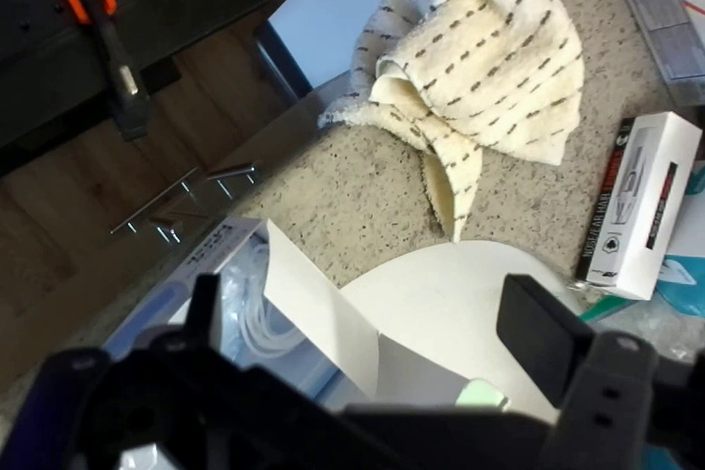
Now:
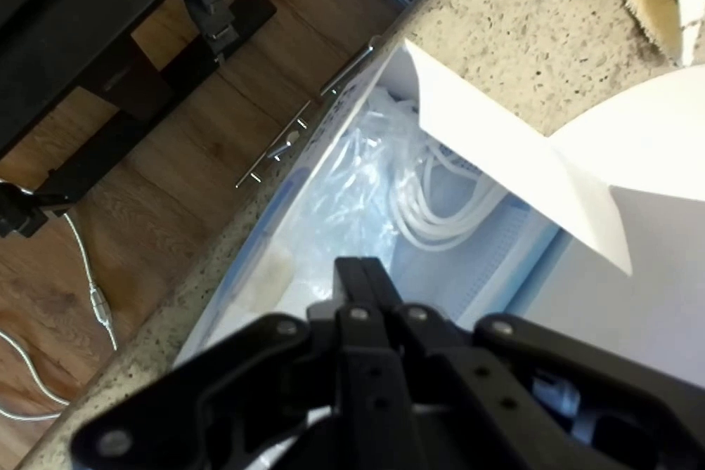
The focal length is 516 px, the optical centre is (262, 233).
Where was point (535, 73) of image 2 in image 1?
[362, 227]
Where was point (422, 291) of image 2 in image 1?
hidden
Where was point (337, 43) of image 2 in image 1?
[230, 117]
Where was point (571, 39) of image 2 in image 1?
[389, 208]
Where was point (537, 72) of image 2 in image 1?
[363, 226]
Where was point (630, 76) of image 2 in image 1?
[422, 241]
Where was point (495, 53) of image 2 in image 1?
[337, 207]
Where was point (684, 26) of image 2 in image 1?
[456, 218]
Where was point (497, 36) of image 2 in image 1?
[340, 195]
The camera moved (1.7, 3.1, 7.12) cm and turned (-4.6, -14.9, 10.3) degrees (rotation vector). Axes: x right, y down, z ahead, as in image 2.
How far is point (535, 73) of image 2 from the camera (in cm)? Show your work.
Match in image 1: (362, 227)
Lens distortion: small
Corrected for the turn = (362, 227) rotated by (4.6, 14.9, -10.3) degrees = (506, 151)
Parallax in y = 151 - 73 = 78 px
Pixels from centre = 151 - 233 = -82 px
Depth = (focal length · move down - pixels from centre · move ahead) / parallax = (516 · 3.1 - (-82) · 7.12) / 78 = (1599.6 - (-583.84)) / 78 = 2183.44 / 78 = 28.0 cm
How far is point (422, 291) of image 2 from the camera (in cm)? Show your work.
Match in image 1: hidden, so can't triangulate
Estimated depth ≈ 21.0 cm
